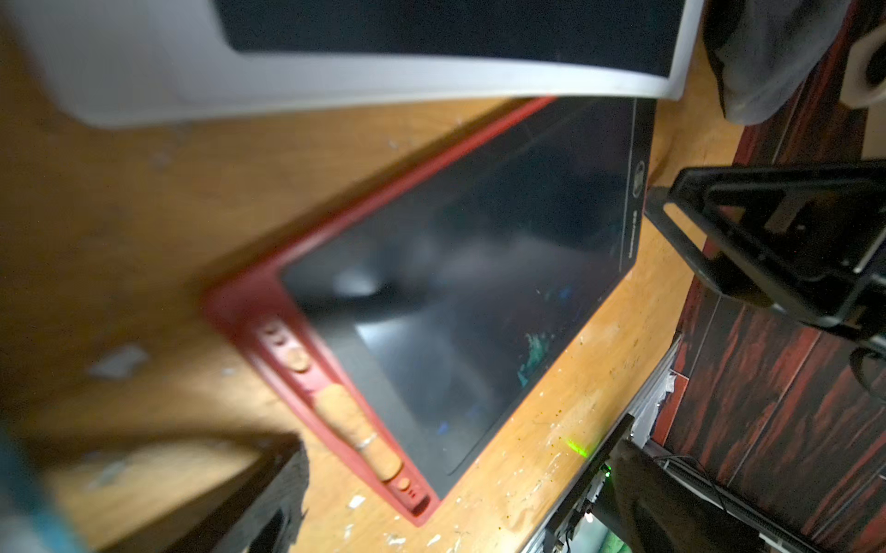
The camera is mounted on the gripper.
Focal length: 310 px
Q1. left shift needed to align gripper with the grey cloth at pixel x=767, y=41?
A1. No

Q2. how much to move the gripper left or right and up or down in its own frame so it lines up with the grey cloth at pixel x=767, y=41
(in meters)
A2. Right by 0.215 m, up by 0.129 m

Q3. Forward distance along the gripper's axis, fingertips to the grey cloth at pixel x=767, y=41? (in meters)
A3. 0.197 m

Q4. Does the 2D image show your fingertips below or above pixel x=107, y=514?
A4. Above

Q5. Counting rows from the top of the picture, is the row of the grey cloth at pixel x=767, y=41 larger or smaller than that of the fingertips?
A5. Smaller

